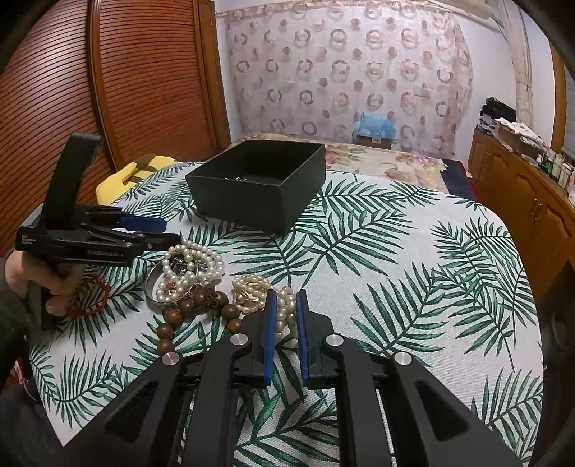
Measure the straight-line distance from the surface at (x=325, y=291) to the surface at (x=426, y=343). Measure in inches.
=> around 3.6 inches
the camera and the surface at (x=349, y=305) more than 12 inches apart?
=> no
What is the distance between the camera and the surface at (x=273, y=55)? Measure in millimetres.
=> around 1523 millimetres
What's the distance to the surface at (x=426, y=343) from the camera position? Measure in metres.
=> around 0.122 metres
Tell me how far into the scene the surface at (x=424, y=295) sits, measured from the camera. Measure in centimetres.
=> around 15.2 centimetres
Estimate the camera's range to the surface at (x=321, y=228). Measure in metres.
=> around 0.227 metres
